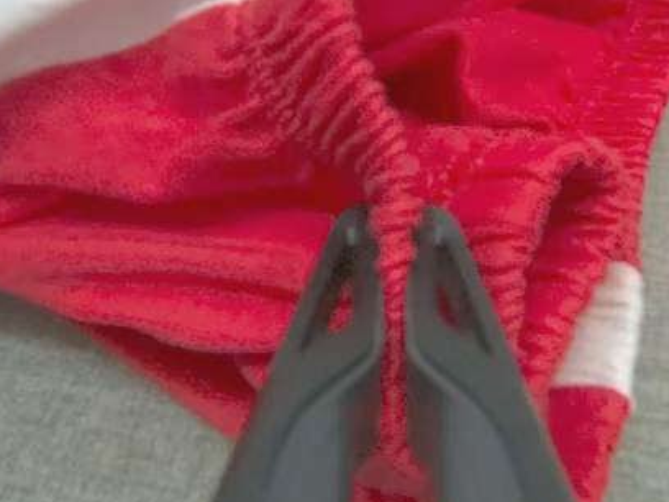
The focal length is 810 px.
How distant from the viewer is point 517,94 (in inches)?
5.61

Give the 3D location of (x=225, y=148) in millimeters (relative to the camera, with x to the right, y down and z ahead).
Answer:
(-15, -14, 112)

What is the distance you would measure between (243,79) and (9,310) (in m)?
0.072

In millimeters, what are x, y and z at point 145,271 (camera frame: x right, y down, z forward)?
(-29, 3, 128)

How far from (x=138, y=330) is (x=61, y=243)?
0.066 ft

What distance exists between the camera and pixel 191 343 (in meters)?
0.126

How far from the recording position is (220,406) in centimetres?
12.9

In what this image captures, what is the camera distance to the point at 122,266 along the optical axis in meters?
0.128

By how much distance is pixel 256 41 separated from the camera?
10.4cm

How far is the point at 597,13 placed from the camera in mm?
148

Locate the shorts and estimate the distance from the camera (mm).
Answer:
(46, 48), 114 mm

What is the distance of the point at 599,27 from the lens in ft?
0.487

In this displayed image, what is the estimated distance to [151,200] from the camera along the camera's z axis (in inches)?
4.79

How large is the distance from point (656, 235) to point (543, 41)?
4.2 centimetres

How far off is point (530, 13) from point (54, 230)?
94 millimetres
